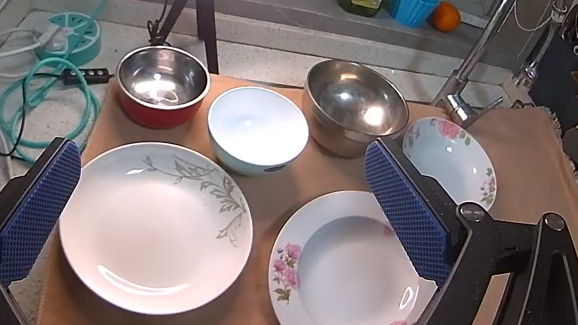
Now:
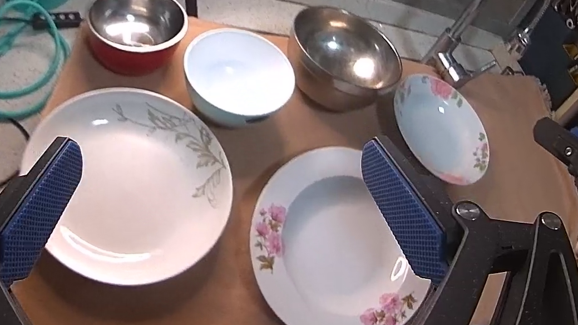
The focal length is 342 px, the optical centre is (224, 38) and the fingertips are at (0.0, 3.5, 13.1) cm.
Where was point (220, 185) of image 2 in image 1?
[241, 227]
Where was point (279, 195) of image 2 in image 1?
[295, 234]
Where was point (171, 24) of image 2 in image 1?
[195, 82]
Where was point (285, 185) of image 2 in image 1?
[301, 226]
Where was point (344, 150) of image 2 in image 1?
[355, 193]
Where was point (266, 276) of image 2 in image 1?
[283, 307]
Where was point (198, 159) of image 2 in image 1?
[221, 205]
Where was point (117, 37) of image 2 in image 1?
[145, 94]
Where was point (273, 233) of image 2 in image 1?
[289, 268]
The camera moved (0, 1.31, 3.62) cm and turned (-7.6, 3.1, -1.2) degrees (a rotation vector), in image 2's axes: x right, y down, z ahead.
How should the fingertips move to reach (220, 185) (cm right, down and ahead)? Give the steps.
In image 1: (241, 227)
Lens distortion: too large to triangulate
Estimated depth ~ 27.3 cm
Right of the camera ~ -0.3 cm
Down from the camera ~ 12.5 cm
From the fingertips = (right, down, depth) - fingertips = (-0.3, 12.5, 27.3) - (0.0, 3.5, 13.1) = (-0.3, 9.0, 14.2) cm
If I closed now, would that point be between the fingertips? no
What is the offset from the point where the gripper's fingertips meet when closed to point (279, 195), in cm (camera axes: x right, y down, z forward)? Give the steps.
In image 1: (295, 234)
Lens distortion: too large to triangulate
Estimated depth ~ 27.6 cm
Right of the camera ~ 4.9 cm
Down from the camera ~ 13.7 cm
From the fingertips = (right, down, depth) - fingertips = (4.9, 13.7, 27.6) - (0.0, 3.5, 13.1) = (4.9, 10.2, 14.5) cm
If I closed now, would that point be between the fingertips? no
